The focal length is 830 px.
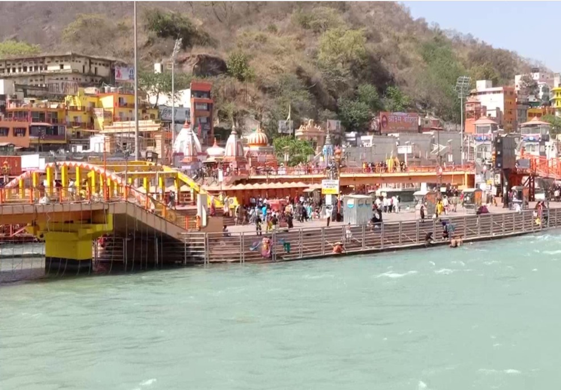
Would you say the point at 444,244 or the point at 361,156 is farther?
the point at 361,156

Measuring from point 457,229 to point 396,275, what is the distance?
11728 millimetres

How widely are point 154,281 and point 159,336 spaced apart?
942cm

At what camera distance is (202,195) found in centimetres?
3941

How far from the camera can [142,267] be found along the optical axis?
37.8 m

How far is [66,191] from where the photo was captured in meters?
35.4

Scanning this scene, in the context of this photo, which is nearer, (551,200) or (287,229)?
(287,229)

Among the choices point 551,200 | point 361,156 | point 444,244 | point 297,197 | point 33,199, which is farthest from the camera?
point 361,156

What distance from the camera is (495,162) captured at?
189 ft

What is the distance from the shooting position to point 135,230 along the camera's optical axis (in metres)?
38.6

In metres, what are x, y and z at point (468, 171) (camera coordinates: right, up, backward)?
(14.46, 1.83, -63.69)

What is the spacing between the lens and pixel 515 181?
2343 inches

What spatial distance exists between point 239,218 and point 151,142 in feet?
104

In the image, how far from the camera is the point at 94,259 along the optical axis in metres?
39.5

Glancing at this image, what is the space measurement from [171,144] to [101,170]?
3729 centimetres

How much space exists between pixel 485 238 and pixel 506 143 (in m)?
13.7

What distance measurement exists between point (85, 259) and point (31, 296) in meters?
6.47

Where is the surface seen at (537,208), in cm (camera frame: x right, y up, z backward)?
(1585, -81, -5116)

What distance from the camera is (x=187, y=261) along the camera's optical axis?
124ft

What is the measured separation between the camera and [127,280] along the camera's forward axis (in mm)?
34281

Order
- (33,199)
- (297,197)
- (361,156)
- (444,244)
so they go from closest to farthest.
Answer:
1. (33,199)
2. (444,244)
3. (297,197)
4. (361,156)

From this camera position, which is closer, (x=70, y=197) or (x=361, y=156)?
(x=70, y=197)

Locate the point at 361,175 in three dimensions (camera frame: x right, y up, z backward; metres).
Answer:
(5.80, 1.42, -59.41)
